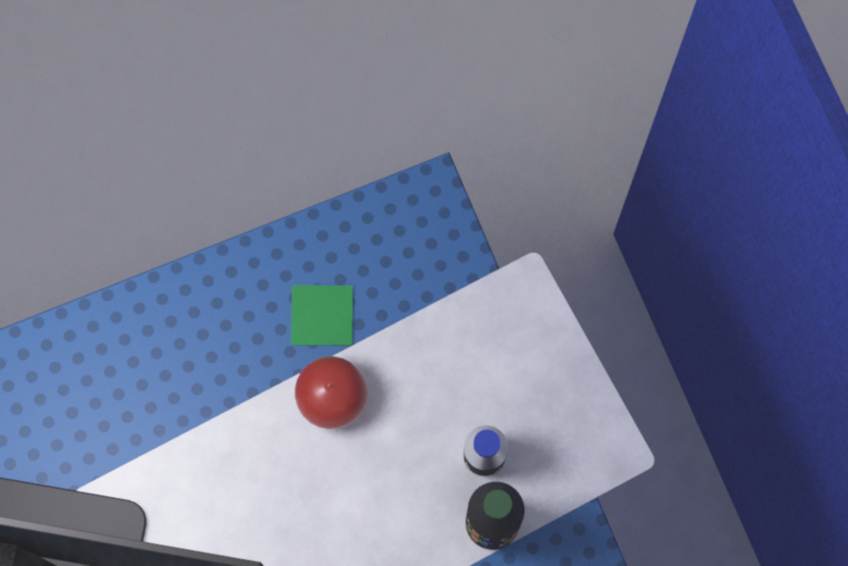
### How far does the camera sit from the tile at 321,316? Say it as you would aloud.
Two hundred thirty-nine centimetres.

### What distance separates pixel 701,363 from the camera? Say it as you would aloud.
Three hundred four centimetres.

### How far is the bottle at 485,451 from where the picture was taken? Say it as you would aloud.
Two hundred twenty-five centimetres.

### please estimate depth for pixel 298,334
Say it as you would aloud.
Two hundred thirty-nine centimetres.

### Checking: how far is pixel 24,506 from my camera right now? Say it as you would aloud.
Two hundred thirty-three centimetres.

